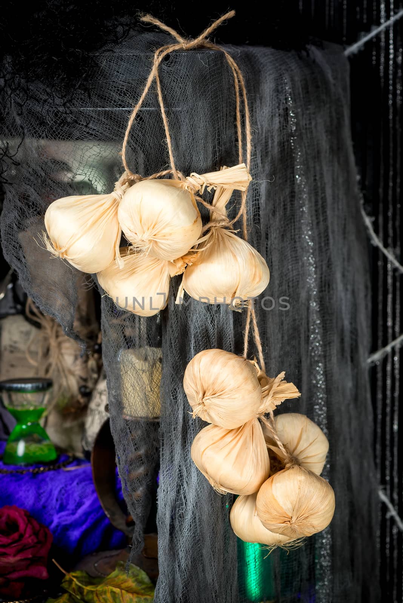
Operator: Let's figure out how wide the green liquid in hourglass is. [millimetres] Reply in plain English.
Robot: About 42 mm, judging by the image.
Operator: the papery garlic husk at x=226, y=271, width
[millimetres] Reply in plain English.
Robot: About 57 mm, judging by the image.
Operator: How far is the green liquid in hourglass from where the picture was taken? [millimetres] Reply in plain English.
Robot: 837 mm from the camera.
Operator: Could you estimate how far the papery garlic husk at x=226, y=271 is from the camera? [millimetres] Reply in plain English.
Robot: Looks like 530 mm.
